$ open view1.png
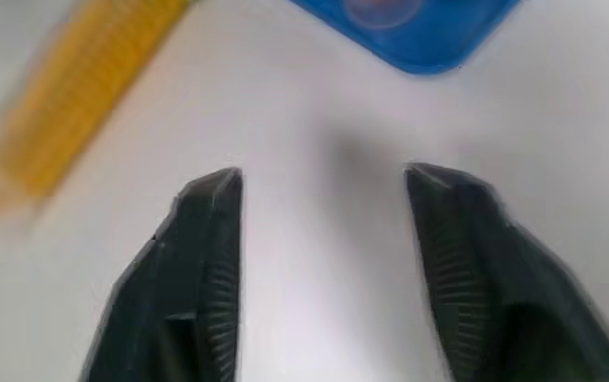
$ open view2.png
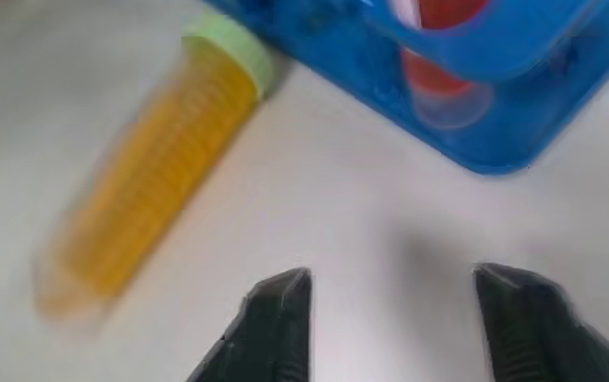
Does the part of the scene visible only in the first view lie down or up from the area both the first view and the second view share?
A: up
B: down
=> B
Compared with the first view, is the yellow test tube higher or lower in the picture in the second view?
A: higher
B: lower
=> B
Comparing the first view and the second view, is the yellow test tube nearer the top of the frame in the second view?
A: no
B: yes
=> A
